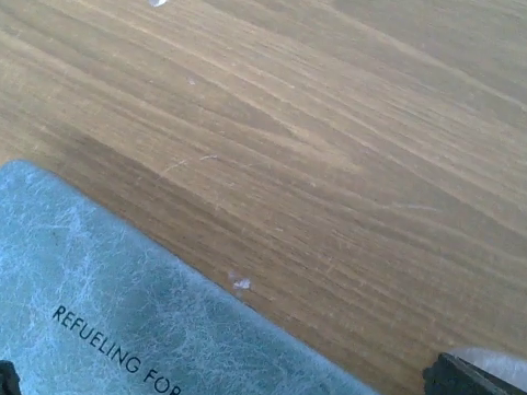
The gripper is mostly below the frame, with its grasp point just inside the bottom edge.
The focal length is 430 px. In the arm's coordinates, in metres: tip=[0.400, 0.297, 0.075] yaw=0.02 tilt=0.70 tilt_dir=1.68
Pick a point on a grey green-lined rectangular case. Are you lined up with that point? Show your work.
Grey green-lined rectangular case: pixel (159, 382)
Going straight down, the gripper lands at: (232, 374)
Error right in the image ≈ -0.021 m
Error up in the image ≈ -0.003 m
Image right, in the arm's axes = (cos(yaw), sin(yaw)) = (cos(0.02), sin(0.02)) = (1.000, 0.020)
Image up, in the arm's axes = (-sin(yaw), cos(yaw)) = (-0.020, 1.000)
Move = error right * image right + error up * image up = -0.021 * (1.000, 0.020) + (-0.003) * (-0.020, 1.000) = (-0.021, -0.003) m
Target = tip + move = (0.400, 0.297) + (-0.021, -0.003) = (0.379, 0.294) m
Length of the move = sqrt((-0.021)^2 + (-0.003)^2) = 0.021 m
Lined up (within 0.02 m)? 0.021 >= 0.02, so no
